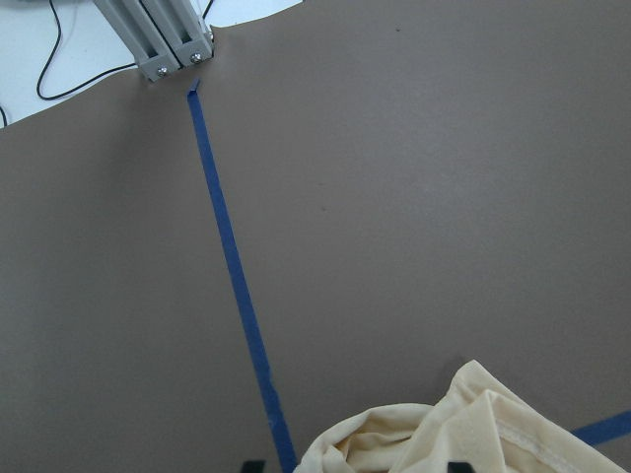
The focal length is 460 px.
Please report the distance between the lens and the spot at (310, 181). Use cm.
~34.2 centimeters

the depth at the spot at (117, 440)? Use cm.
~29.2 centimeters

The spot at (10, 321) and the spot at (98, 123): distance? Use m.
~0.185 meters

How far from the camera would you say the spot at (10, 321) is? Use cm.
~34.9 centimeters

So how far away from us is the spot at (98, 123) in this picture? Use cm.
~41.6 centimeters

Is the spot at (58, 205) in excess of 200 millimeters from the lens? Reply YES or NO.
YES

